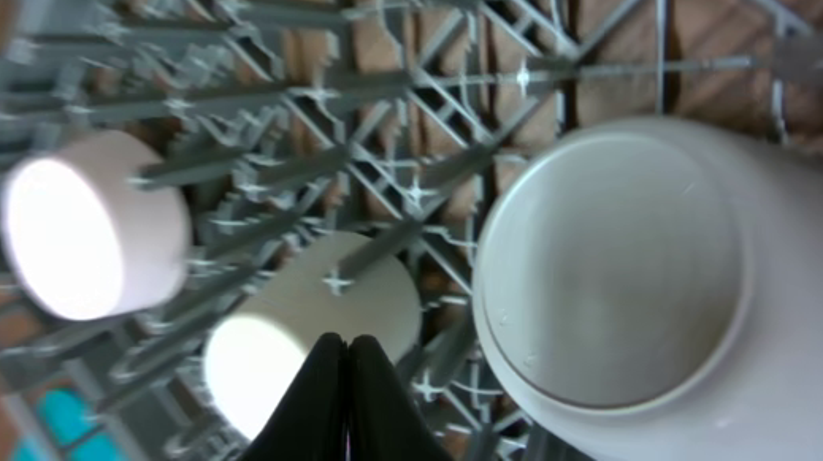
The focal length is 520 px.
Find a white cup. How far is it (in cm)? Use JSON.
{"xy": [94, 233], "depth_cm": 27.7}
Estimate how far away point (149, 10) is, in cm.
32.8
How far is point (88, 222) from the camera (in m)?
0.28
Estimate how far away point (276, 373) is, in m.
0.19
